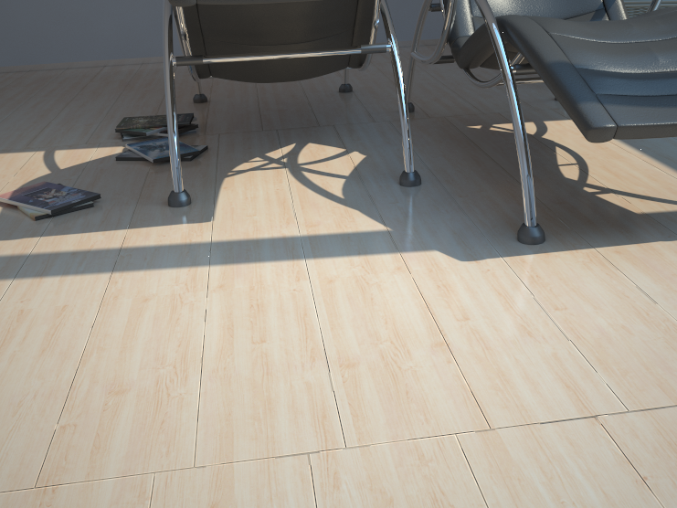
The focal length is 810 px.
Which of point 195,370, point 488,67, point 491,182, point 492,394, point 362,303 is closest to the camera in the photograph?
point 492,394

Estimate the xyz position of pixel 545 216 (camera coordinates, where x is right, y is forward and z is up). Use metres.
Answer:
(0.61, 2.35, 0.11)

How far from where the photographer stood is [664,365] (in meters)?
1.54

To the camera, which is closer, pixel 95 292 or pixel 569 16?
pixel 95 292

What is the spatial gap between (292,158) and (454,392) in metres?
1.76

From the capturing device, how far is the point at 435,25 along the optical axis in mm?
5747

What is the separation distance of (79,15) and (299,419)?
4729 millimetres

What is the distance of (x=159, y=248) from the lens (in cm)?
228

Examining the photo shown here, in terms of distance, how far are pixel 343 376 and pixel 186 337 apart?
0.39 m

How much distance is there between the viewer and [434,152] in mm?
3071

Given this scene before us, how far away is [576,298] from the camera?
1.83 metres

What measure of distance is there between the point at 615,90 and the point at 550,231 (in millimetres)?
426

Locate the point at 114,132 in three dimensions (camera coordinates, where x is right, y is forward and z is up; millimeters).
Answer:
(-1005, 3676, 549)

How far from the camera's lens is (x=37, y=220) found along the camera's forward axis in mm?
2565

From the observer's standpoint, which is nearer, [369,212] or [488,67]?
[369,212]

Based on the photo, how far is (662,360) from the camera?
1.56 m

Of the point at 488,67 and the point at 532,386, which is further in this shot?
the point at 488,67

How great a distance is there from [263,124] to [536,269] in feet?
6.44

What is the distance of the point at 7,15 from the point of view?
5.40 meters

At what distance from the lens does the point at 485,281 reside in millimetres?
1944

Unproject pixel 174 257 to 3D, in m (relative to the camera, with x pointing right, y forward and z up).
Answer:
(-0.44, 2.21, -0.01)

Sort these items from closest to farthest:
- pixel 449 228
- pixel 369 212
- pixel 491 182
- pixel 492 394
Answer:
pixel 492 394 → pixel 449 228 → pixel 369 212 → pixel 491 182

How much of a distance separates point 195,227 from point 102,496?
1234mm
